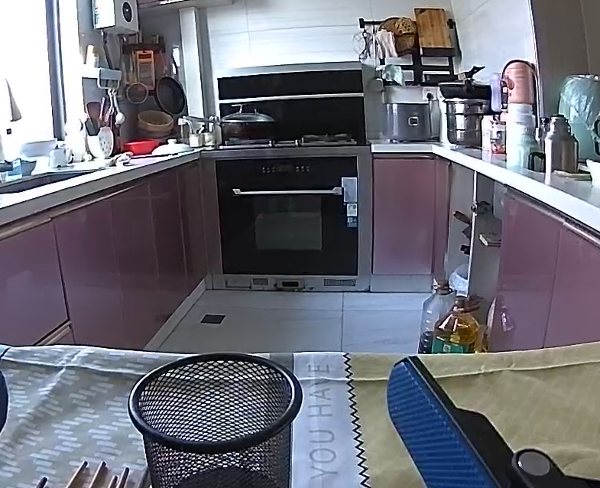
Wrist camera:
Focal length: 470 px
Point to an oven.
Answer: (288,213)
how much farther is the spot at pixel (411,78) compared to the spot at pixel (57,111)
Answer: 0.51 m
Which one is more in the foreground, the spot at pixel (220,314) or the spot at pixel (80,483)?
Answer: the spot at pixel (80,483)
